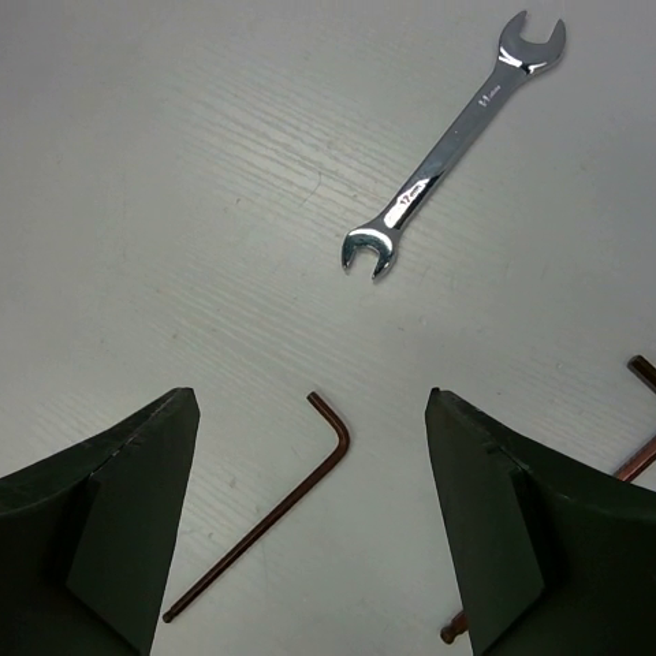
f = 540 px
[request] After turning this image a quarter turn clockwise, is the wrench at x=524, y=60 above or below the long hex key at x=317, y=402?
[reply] Below.
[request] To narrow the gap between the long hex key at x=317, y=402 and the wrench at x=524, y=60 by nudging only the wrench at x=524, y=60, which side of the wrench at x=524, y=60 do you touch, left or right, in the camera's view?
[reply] Right.
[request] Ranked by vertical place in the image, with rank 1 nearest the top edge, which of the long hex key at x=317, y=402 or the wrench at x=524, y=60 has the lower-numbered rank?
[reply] The wrench.
